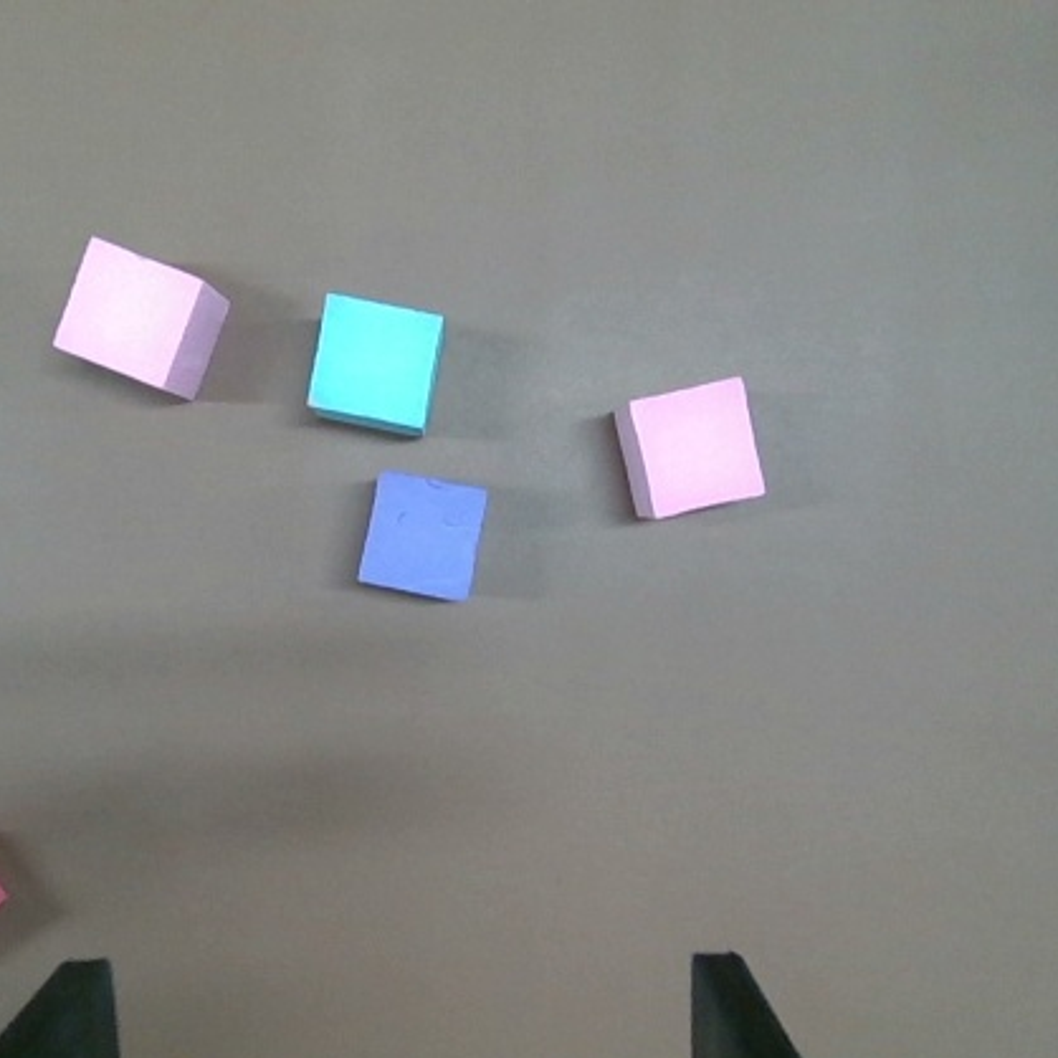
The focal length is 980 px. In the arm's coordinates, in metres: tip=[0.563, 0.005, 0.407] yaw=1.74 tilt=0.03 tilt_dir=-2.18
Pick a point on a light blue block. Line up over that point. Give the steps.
Light blue block: at (378, 353)
Where the gripper would land: (463, 648)
Gap right in the picture ≈ -0.041 m
Gap up in the picture ≈ 0.160 m
Picture right, in the arm's axes = (cos(yaw), sin(yaw)) = (cos(1.74), sin(1.74)) = (-0.168, 0.986)
Picture up, in the arm's axes = (-sin(yaw), cos(yaw)) = (-0.986, -0.168)
Move = gap right × picture right + gap up × picture up = -0.041 × (-0.168, 0.986) + 0.160 × (-0.986, -0.168) = (-0.151, -0.067) m
Target = tip + move = (0.563, 0.005) + (-0.151, -0.067) = (0.412, -0.062) m
Distance to move = √((-0.151)² + (-0.067)²) = 0.165 m
Lined up before the move (within 0.02 m)? 0.165 ≥ 0.02, so no
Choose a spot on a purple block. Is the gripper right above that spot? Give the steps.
Purple block: at (423, 532)
Where the gripper would land: (463, 648)
Gap right in the picture ≈ -0.019 m
Gap up in the picture ≈ 0.068 m
Picture right, in the arm's axes = (cos(yaw), sin(yaw)) = (cos(1.74), sin(1.74)) = (-0.168, 0.986)
Picture up, in the arm's axes = (-sin(yaw), cos(yaw)) = (-0.986, -0.168)
Move = gap right × picture right + gap up × picture up = -0.019 × (-0.168, 0.986) + 0.068 × (-0.986, -0.168) = (-0.064, -0.030) m
Target = tip + move = (0.563, 0.005) + (-0.064, -0.030) = (0.499, -0.025) m
Distance to move = √((-0.064)² + (-0.030)²) = 0.071 m
Lined up (within 0.02 m)? 0.071 ≥ 0.02, so no
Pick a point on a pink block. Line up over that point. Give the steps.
Pink block: at (143, 317)
Where the gripper would land: (463, 648)
Gap right in the picture ≈ -0.160 m
Gap up in the picture ≈ 0.181 m
Picture right, in the arm's axes = (cos(yaw), sin(yaw)) = (cos(1.74), sin(1.74)) = (-0.168, 0.986)
Picture up, in the arm's axes = (-sin(yaw), cos(yaw)) = (-0.986, -0.168)
Move = gap right × picture right + gap up × picture up = -0.160 × (-0.168, 0.986) + 0.181 × (-0.986, -0.168) = (-0.152, -0.188) m
Target = tip + move = (0.563, 0.005) + (-0.152, -0.188) = (0.411, -0.183) m
Distance to move = √((-0.152)² + (-0.188)²) = 0.242 m
Lined up before the move (within 0.02 m)? 0.242 ≥ 0.02, so no
